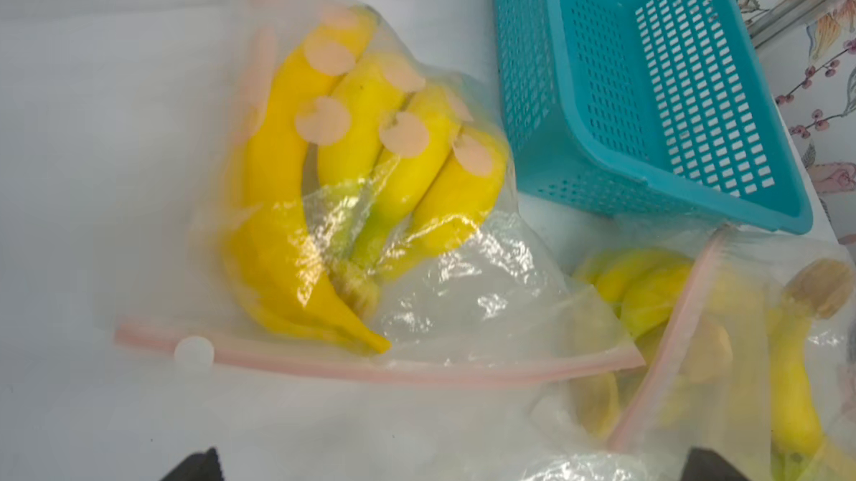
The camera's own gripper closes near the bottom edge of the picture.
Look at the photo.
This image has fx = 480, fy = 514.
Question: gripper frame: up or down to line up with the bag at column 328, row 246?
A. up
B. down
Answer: B.

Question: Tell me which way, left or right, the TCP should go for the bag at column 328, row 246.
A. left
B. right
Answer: A.

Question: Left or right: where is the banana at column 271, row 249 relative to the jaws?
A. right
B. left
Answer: B.

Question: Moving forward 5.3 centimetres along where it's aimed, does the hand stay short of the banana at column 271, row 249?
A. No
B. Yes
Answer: B.

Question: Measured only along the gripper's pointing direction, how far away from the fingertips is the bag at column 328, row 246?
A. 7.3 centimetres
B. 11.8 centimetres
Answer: B.

